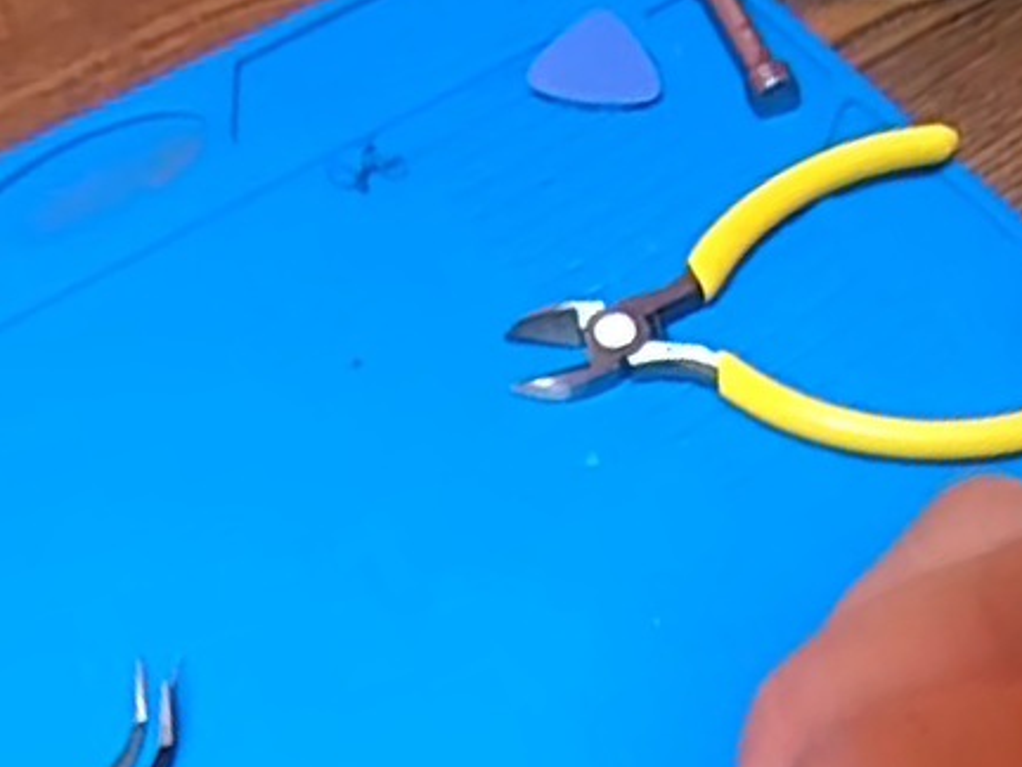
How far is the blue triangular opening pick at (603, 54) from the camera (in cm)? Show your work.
Edges: (527, 75), (660, 75)
Real size ~ 3.1 cm
Size in pixels = 660 - 527 = 133 px
Focal length ~ 1480 px
Depth = focal length * real size / size in pixels = 1480 * 3.1 / 133 = 34.5 cm
